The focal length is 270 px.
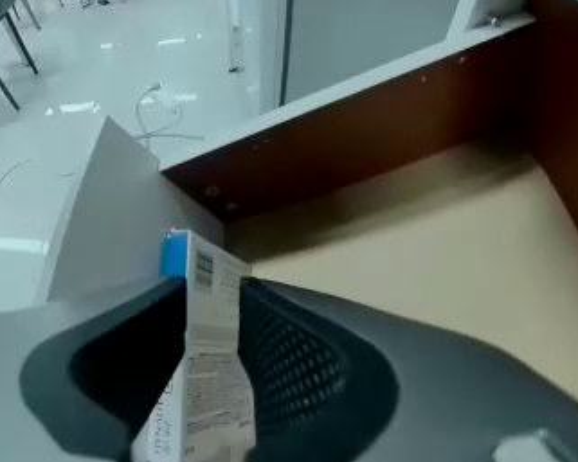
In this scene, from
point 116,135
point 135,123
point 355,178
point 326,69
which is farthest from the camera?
point 135,123

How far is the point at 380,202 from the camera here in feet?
0.717

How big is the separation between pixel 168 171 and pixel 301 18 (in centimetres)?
45.0

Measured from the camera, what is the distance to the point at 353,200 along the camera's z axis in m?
0.227

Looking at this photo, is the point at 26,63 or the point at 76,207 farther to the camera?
the point at 26,63

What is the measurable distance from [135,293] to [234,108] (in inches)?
37.76

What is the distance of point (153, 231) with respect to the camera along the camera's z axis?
0.158 metres

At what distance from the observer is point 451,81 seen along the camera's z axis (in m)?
0.138

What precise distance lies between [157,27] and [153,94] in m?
0.685

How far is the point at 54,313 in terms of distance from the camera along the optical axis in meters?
0.060

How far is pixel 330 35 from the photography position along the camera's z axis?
46.6cm

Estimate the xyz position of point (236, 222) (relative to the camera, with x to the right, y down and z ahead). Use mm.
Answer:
(-50, -8, 264)

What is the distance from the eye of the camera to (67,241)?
9.5 centimetres

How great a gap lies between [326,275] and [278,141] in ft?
0.378

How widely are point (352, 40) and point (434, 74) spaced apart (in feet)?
1.562

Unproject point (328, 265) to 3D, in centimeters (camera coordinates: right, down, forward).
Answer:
(3.1, 2.7, 22.6)

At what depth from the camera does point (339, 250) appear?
22.5 centimetres

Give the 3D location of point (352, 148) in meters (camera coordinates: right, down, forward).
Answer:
(0.044, -0.054, 0.181)

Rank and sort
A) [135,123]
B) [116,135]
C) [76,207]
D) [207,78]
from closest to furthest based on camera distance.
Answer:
[76,207]
[116,135]
[135,123]
[207,78]

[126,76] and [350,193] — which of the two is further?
[126,76]

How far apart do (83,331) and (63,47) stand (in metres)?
1.922

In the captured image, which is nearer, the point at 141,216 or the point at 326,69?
the point at 141,216

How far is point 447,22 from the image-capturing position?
0.484 meters
